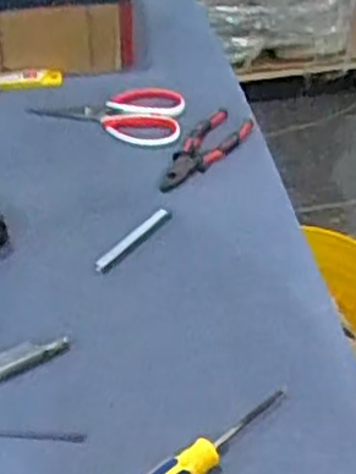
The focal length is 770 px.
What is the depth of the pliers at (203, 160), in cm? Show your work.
Edge pixels: (158, 187), (252, 118)
Actual span across the line of sight ≈ 13.5 cm
Apparent span = sqrt((252 - 158)^2 + (187 - 118)^2) = 117 px
Distance from the camera = focal length * actual span / apparent span = 770 * 13.5 / 117 = 88.8 cm
